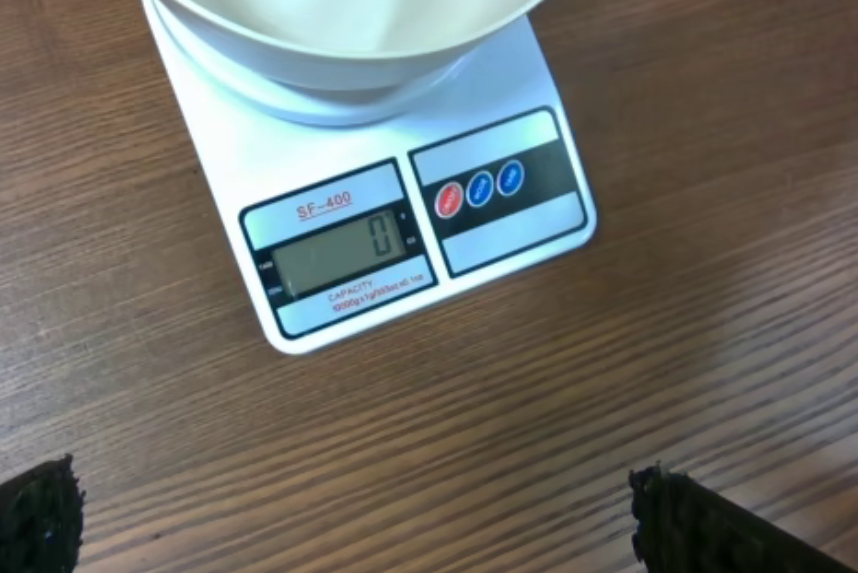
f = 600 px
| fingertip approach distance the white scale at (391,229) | 6.2 inches |
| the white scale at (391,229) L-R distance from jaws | 0.3 inches right |
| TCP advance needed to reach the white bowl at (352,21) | 7.6 inches |
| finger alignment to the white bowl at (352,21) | 0.3 inches left / 2.5 inches up |
